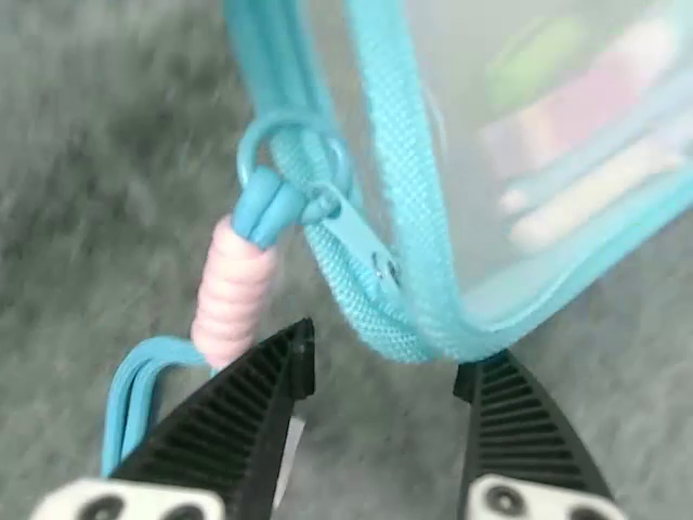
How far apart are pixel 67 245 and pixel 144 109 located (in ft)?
0.164

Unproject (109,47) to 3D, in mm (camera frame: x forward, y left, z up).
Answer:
(160, 81, 70)

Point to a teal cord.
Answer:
(130, 390)

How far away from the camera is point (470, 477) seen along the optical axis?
81mm

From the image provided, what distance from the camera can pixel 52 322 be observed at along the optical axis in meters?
0.153

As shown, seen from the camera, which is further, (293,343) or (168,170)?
(168,170)

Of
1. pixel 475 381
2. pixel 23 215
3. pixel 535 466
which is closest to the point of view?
pixel 535 466

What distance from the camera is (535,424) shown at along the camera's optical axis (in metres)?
0.093

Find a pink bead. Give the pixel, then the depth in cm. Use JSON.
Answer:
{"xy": [227, 291], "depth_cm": 11.6}

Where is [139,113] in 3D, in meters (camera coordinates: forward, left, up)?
(0.161, 0.072, 0.048)

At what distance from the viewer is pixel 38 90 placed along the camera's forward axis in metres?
0.155

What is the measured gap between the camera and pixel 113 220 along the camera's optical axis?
0.519 ft

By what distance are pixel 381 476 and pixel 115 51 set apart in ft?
0.557

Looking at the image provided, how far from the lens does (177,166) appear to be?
163 mm

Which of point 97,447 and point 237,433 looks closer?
point 237,433

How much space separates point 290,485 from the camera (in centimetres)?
16.6

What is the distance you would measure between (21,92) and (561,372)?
0.699ft

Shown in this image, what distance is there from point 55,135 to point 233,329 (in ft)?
0.303

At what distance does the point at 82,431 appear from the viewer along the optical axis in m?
0.154
